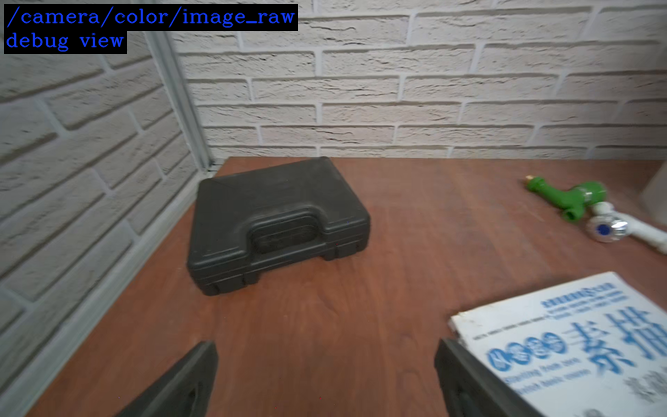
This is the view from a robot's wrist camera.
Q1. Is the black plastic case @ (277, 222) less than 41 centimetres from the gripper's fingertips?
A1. yes

